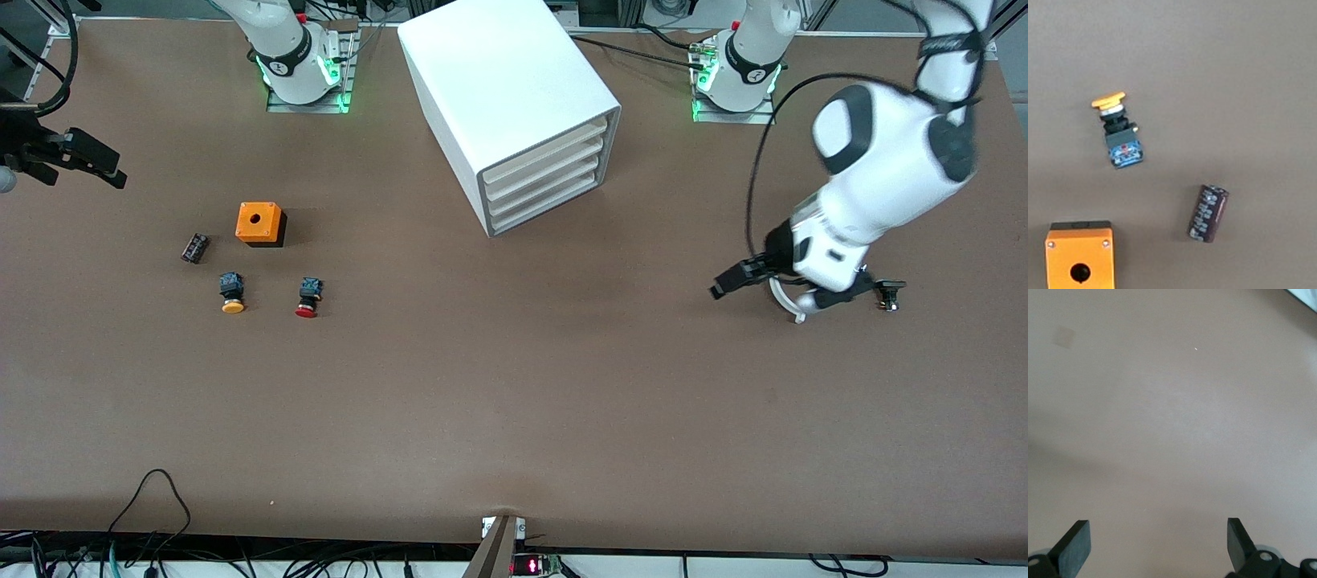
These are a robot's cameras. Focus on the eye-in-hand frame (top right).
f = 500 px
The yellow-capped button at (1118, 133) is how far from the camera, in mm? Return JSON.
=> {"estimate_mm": 541}
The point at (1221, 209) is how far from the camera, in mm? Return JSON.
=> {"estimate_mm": 572}
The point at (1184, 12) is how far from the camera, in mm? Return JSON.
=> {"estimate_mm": 560}
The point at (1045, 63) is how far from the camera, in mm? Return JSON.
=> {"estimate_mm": 545}
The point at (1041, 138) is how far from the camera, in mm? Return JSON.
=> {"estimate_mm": 557}
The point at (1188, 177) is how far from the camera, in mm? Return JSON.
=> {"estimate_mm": 588}
